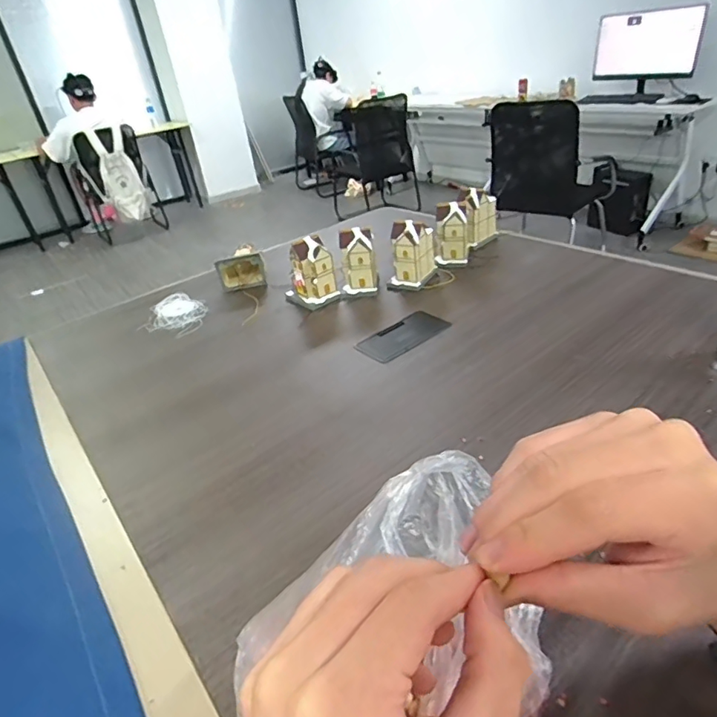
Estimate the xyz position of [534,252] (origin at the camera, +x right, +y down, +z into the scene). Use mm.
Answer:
(395, -238, 1093)

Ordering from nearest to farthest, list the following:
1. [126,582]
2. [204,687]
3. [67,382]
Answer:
[204,687] → [126,582] → [67,382]

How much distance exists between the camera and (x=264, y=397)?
0.77 meters

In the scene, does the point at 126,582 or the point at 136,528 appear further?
the point at 136,528

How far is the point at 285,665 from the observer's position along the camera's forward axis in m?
0.15

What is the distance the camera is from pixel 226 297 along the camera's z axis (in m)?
1.08

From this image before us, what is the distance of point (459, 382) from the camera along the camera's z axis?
707mm

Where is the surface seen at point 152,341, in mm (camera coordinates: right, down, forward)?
(-391, -34, 944)

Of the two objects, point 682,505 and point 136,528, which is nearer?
point 682,505

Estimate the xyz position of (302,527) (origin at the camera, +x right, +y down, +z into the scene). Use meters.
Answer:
(-0.059, 0.178, 0.524)

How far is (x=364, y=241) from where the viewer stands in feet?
3.15

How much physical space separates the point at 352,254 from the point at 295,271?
11.8cm

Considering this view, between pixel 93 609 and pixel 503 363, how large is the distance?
0.59 meters

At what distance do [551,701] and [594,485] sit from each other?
288 mm

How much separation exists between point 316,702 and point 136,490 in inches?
21.47

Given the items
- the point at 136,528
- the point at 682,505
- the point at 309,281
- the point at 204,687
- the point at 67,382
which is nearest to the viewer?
the point at 682,505

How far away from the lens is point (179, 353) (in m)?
0.89

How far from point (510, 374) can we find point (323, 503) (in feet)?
1.11

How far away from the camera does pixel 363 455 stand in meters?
0.60

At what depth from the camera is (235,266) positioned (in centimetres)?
117.0

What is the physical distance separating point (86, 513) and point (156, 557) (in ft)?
0.42

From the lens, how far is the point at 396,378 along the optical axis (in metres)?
0.74

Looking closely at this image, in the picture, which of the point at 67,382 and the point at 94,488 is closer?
the point at 94,488
